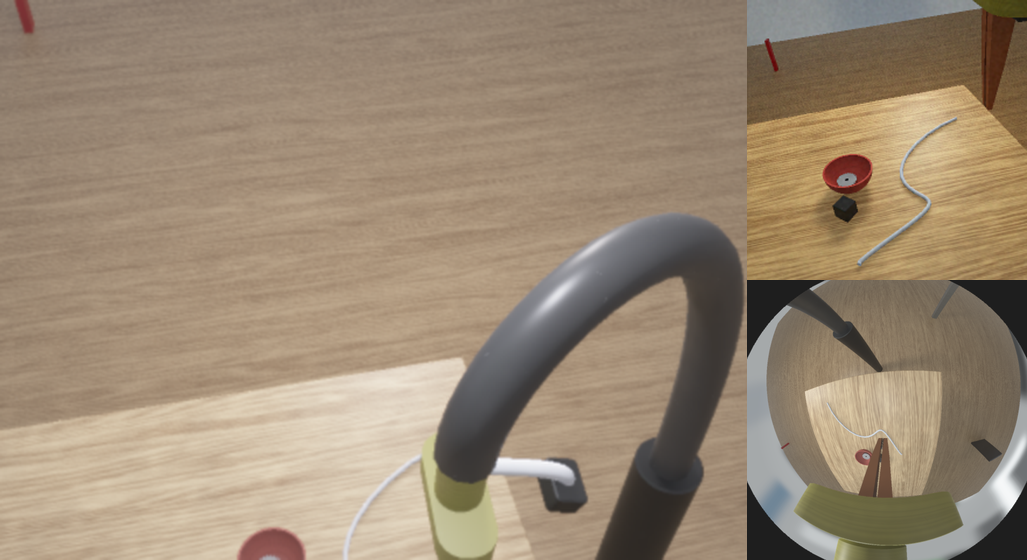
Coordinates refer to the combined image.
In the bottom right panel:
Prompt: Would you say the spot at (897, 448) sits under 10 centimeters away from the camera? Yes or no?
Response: no

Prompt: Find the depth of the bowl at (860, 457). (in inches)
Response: around 15.6 inches

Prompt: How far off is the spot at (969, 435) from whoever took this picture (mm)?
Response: around 1268 millimeters

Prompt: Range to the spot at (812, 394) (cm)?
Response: around 32.9 centimeters

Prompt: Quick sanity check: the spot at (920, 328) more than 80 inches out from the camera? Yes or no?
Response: no

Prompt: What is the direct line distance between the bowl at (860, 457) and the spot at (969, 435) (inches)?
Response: around 73.4 inches

